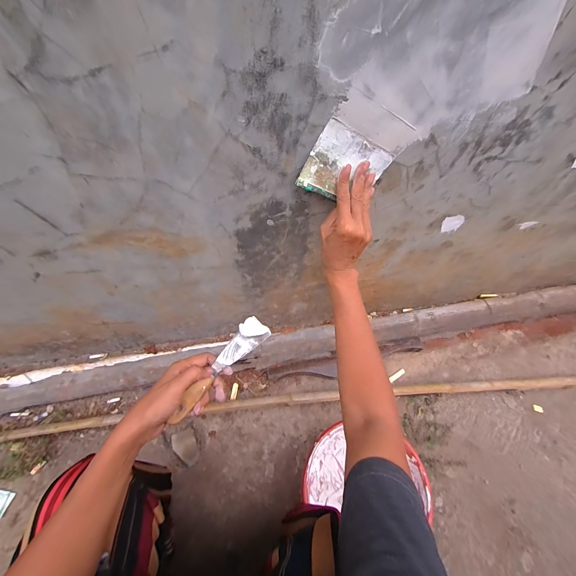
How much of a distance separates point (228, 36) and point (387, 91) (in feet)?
0.578

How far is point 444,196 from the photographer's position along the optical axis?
0.470m

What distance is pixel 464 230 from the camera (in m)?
0.562

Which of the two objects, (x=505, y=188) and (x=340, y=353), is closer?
(x=340, y=353)

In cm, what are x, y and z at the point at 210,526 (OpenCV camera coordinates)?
(-16.5, 51.0, 59.7)

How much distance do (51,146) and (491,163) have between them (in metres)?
0.580

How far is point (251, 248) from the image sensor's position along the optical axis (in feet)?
1.589

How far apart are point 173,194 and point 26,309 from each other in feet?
1.264

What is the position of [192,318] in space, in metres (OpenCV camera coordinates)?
(-0.220, 0.069, 0.642)

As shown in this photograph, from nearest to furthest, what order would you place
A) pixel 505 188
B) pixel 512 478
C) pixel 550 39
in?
pixel 550 39 < pixel 505 188 < pixel 512 478

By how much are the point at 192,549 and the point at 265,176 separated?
0.739m

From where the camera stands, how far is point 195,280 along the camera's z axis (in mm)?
525

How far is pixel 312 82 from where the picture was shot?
11.51 inches

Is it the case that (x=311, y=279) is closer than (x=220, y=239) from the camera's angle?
No

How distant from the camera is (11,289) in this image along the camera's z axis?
45.3cm

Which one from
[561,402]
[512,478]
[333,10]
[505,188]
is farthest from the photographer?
[561,402]

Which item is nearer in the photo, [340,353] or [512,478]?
[340,353]

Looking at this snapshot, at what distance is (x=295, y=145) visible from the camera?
1.132 ft

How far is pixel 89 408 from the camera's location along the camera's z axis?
0.689 m

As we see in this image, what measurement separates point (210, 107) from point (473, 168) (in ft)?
1.288

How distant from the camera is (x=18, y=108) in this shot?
26.2cm

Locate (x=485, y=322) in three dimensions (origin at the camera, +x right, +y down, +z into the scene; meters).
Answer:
(0.594, 0.103, 0.839)

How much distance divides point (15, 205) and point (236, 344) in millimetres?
318
